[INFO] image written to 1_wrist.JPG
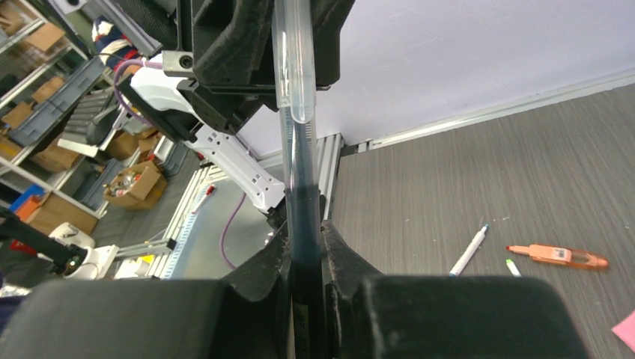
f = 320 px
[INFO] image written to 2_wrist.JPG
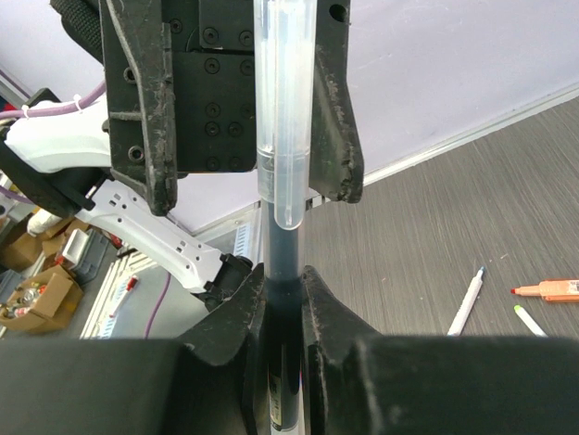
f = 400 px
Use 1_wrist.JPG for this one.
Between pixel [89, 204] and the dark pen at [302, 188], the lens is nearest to the dark pen at [302, 188].
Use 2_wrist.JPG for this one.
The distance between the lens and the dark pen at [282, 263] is 4 in.
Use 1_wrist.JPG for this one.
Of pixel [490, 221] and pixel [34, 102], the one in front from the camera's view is pixel [490, 221].
